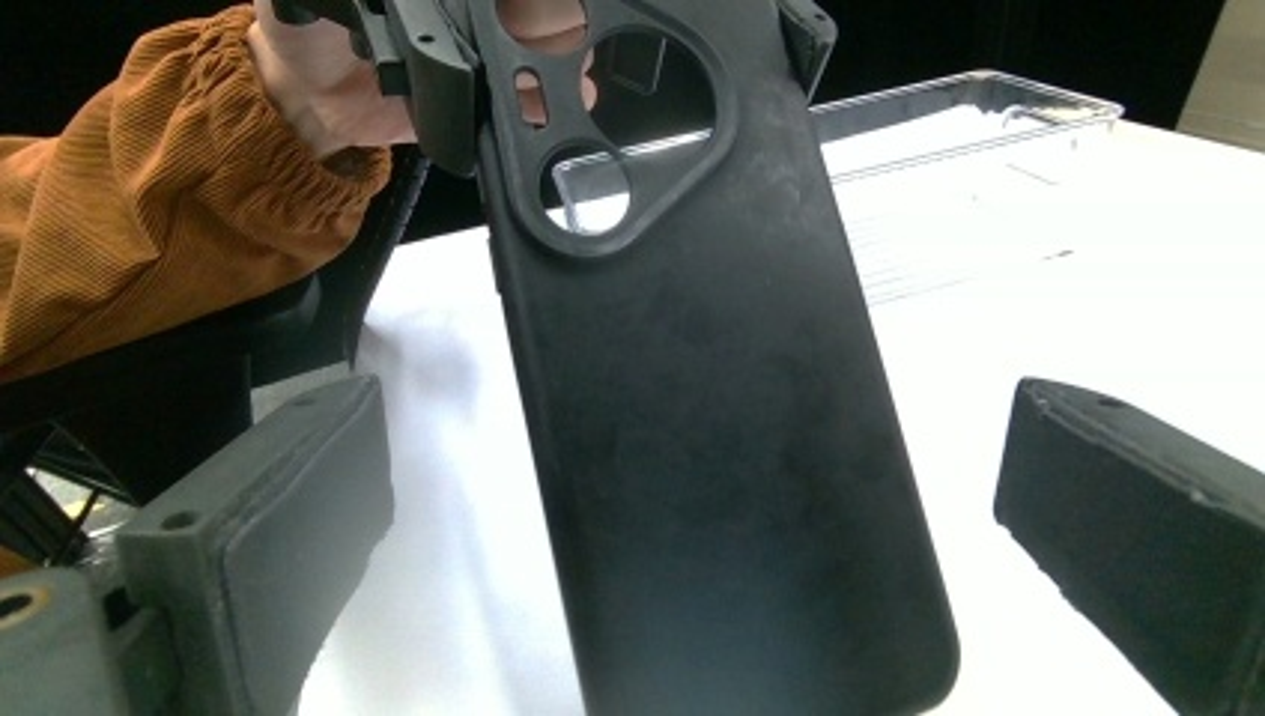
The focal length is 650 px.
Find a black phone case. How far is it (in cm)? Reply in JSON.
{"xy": [756, 604], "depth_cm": 12.2}
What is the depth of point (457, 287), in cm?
41.1
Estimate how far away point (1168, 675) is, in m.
0.07
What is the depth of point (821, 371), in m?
0.13
